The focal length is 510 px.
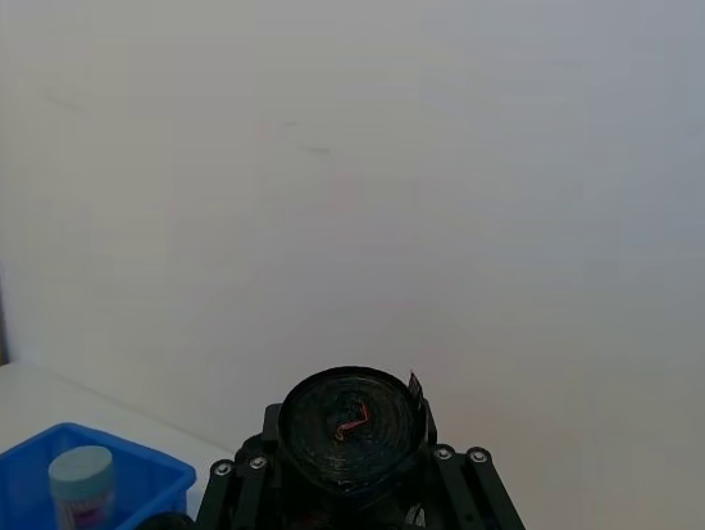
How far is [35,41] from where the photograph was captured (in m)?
0.60

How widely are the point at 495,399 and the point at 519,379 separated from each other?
0.093 ft

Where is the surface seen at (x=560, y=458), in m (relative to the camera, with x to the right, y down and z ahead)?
(0.164, 0.153, 0.402)

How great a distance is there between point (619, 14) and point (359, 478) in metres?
0.34

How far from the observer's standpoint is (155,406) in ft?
2.09

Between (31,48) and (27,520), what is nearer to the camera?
(27,520)

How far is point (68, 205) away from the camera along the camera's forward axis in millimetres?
639

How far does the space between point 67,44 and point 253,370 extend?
1.444 feet

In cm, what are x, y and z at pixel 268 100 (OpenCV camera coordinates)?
(-7.9, -15.4, 47.1)

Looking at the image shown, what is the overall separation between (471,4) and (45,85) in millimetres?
529

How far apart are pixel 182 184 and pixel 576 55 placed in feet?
1.29

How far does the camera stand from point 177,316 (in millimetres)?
585

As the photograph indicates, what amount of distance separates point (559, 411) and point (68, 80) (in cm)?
63.5

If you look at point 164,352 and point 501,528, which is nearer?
point 501,528

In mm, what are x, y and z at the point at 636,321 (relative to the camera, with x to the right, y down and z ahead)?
(198, 39, 357)

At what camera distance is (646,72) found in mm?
328

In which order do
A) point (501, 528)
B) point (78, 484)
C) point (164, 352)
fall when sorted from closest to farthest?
point (501, 528) < point (78, 484) < point (164, 352)

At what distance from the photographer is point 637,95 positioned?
332mm

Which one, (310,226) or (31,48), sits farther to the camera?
(31,48)

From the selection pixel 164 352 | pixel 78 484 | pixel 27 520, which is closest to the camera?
pixel 78 484

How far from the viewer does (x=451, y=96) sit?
0.39 metres

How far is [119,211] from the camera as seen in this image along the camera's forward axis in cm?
59.6

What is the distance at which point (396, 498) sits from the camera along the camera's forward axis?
12.9cm
